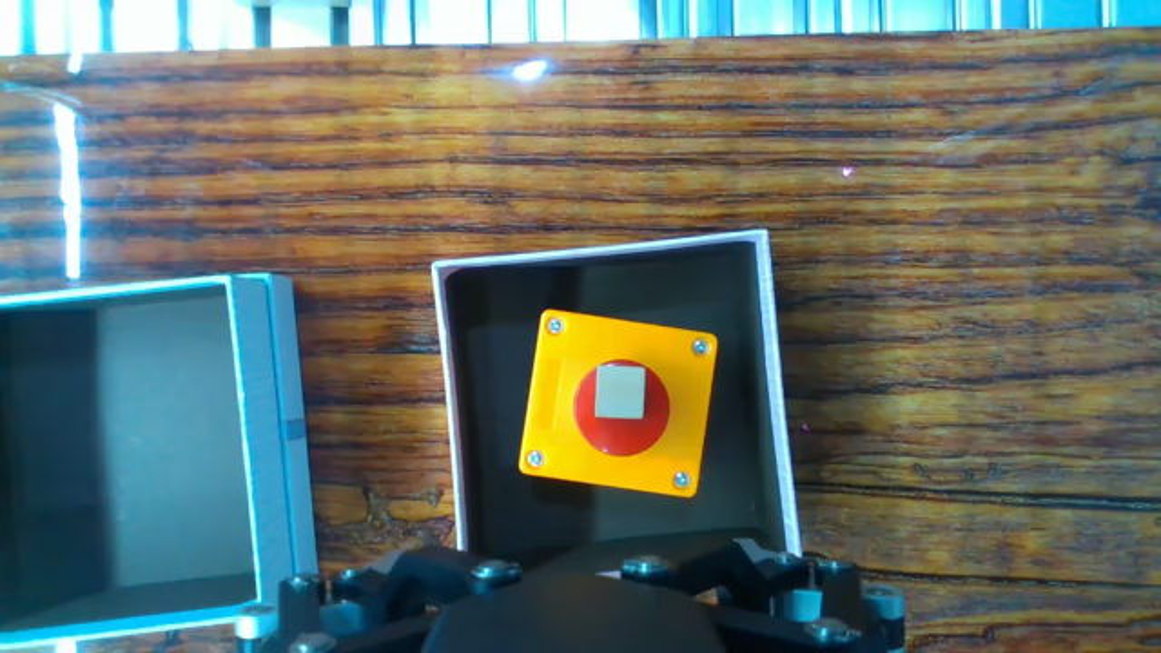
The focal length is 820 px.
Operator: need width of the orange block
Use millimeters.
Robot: 77 millimeters.
